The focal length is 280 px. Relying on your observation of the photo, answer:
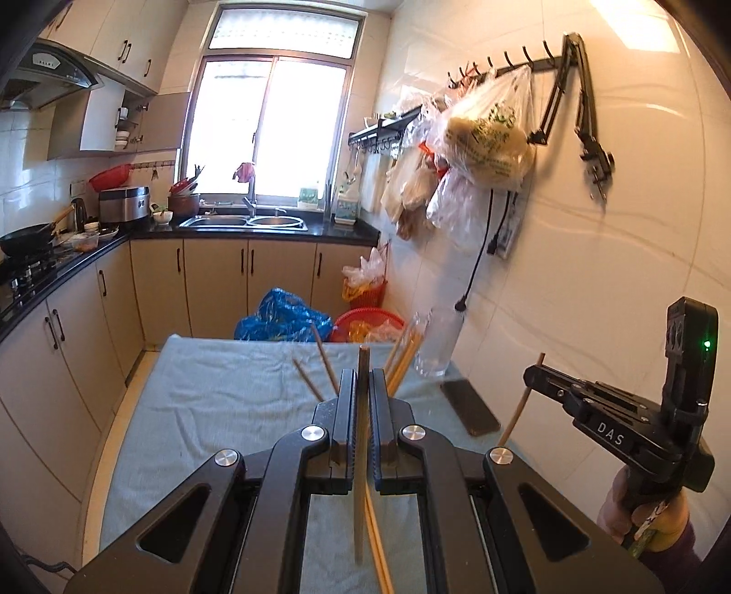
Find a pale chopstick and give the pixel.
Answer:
(519,407)

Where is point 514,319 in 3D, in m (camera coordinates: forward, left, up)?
(0.647, -0.387, -0.039)

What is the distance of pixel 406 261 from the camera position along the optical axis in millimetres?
1228

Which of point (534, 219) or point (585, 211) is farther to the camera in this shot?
point (534, 219)

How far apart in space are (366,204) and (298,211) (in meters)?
0.52

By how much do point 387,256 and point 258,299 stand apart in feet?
2.43

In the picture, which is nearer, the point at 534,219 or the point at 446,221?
the point at 534,219

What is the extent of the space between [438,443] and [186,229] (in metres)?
1.58

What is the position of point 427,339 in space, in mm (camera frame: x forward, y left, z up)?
(615, -143, -79)

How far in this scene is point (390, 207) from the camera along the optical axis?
1.16 metres

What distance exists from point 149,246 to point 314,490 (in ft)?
5.32

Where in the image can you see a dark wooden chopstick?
(361, 479)

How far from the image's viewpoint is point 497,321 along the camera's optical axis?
2.319ft

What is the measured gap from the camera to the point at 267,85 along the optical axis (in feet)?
4.75

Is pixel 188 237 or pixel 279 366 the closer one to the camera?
pixel 279 366

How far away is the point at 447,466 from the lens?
0.06m

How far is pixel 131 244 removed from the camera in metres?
1.12

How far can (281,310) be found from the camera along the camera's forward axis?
97.6 centimetres

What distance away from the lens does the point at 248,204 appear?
5.332ft
